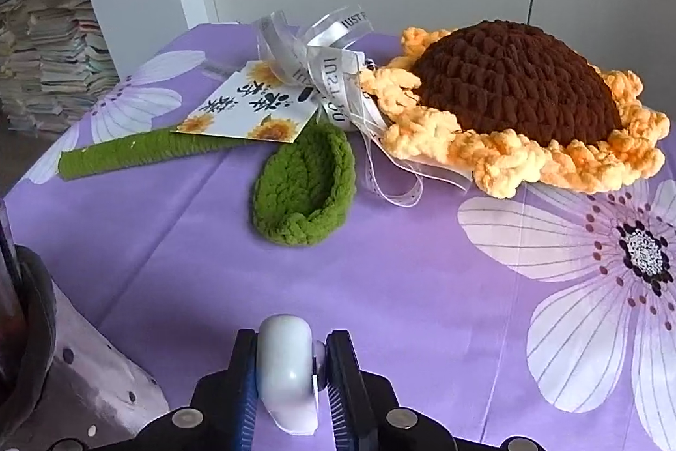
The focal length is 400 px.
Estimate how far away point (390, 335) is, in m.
0.182
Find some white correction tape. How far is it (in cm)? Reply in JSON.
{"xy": [289, 374], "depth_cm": 10.9}
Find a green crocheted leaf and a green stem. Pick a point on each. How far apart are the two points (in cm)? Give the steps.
Green crocheted leaf: at (305, 191), depth ~ 22.1 cm
Green stem: at (139, 152), depth ~ 26.4 cm
Offset in the image plane ~ 12.0 cm
Depth offset = 26.4 - 22.1 = 4.3 cm
Distance = sqrt(offset in the image plane**2 + depth offset**2) = sqrt(12.0**2 + 4.3**2) = 12.7 cm
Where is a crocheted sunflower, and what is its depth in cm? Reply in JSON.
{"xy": [517, 107], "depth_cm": 17.6}
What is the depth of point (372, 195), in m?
0.236
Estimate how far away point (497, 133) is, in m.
0.185
